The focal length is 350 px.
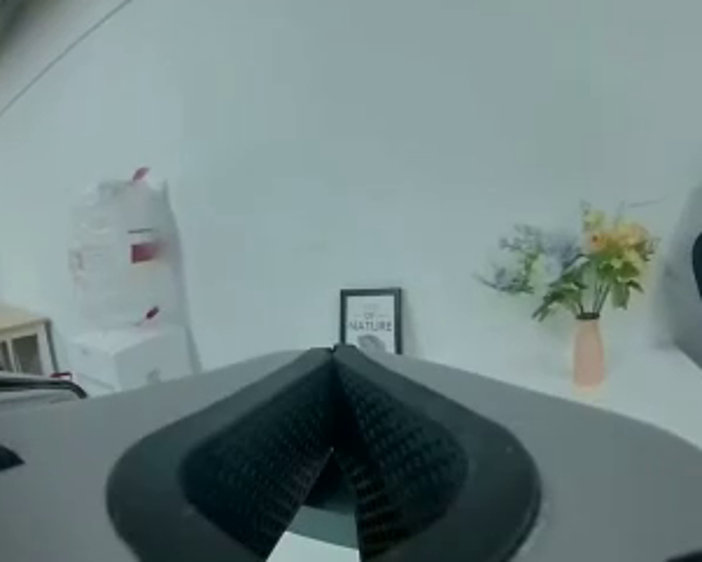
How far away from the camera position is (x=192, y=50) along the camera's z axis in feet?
3.012

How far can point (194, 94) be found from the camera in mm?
950

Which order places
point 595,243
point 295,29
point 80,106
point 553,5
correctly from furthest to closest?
1. point 80,106
2. point 295,29
3. point 553,5
4. point 595,243

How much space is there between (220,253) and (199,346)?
339 mm

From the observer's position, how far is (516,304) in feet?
2.479

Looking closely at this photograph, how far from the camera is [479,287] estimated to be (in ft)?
2.548

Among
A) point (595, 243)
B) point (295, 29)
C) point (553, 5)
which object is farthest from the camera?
point (295, 29)

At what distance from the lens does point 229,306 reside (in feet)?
3.455

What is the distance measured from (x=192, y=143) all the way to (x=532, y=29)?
1011 mm

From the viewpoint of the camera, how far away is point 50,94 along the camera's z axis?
1329 mm

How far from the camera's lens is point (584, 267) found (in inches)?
20.25

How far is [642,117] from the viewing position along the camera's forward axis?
563 millimetres

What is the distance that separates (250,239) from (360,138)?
42.2 centimetres

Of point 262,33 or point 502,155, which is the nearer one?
point 502,155

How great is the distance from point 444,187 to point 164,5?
1.212m

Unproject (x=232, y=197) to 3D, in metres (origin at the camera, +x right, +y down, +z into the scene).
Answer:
(-0.347, -0.233, 0.970)

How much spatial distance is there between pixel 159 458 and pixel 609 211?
825mm

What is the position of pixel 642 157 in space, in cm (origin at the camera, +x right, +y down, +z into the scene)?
(60.7, -21.2, 58.5)

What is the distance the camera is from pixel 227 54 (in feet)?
2.869

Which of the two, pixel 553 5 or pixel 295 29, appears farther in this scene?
pixel 295 29

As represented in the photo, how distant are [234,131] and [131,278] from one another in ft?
1.798

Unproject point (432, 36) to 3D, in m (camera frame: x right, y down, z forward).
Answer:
(0.200, -0.549, 0.668)

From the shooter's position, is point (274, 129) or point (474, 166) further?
point (274, 129)
